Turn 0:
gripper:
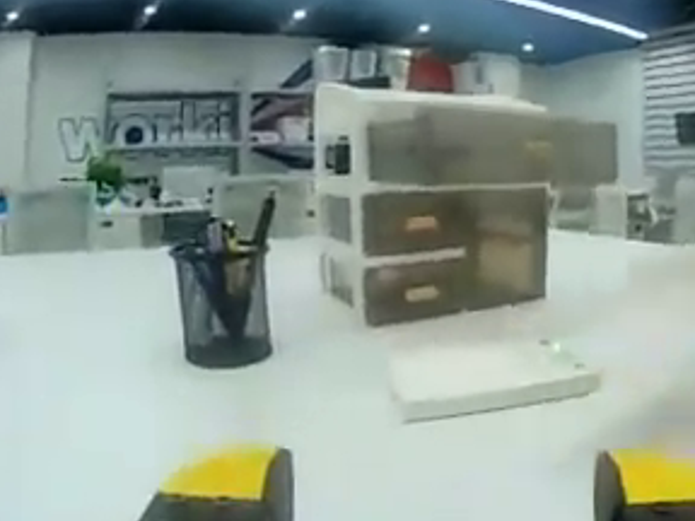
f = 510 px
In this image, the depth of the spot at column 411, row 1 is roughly 461 cm.
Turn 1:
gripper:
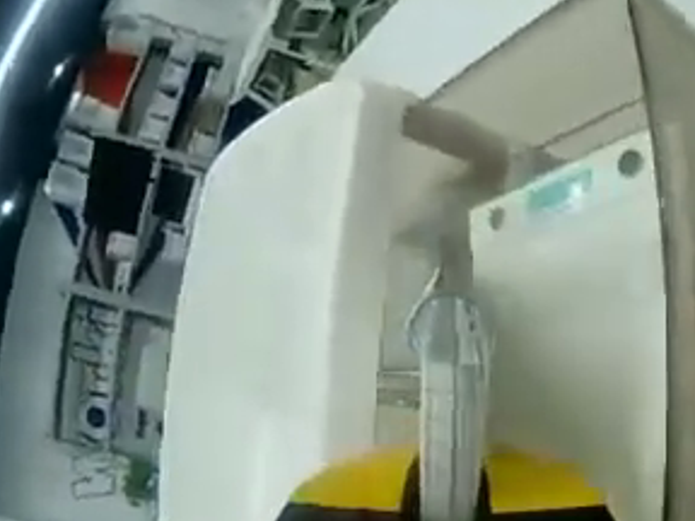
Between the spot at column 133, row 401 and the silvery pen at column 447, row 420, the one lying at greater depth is the spot at column 133, row 401.
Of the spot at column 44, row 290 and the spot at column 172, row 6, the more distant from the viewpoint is the spot at column 172, row 6.
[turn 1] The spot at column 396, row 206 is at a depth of 18 cm.
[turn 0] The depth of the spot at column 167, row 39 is 492 cm.
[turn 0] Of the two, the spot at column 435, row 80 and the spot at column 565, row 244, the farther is the spot at column 435, row 80.
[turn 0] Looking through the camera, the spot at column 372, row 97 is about 46 cm away.
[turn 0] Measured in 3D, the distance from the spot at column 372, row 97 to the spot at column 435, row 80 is 541 cm.
